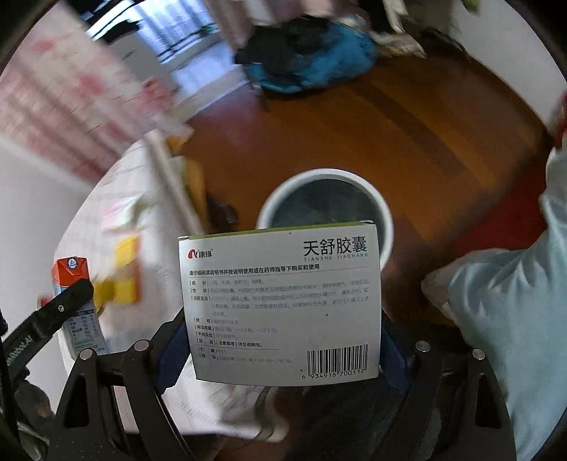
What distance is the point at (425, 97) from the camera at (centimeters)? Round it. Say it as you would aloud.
Sixty-nine centimetres.
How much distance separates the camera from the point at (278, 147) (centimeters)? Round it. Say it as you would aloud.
Eighty-one centimetres.
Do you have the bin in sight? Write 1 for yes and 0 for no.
1
